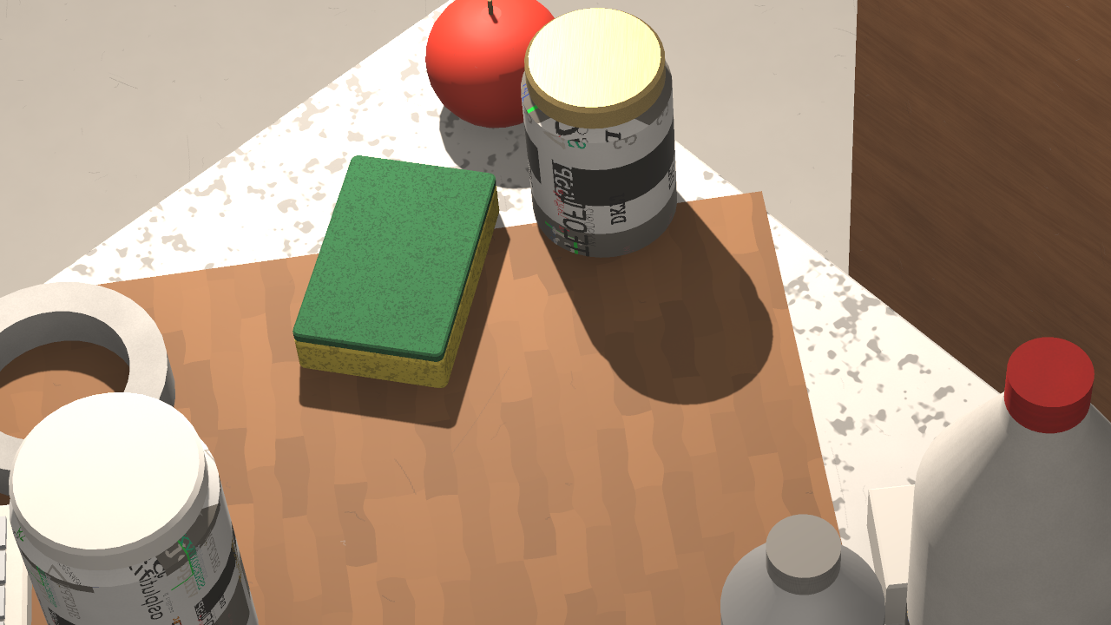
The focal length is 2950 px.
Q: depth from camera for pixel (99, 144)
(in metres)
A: Approx. 2.49 m.
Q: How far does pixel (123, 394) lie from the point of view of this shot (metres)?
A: Approx. 1.25 m.
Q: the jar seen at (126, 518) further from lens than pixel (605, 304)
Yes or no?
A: No.
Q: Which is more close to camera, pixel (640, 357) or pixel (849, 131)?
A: Pixel (640, 357).
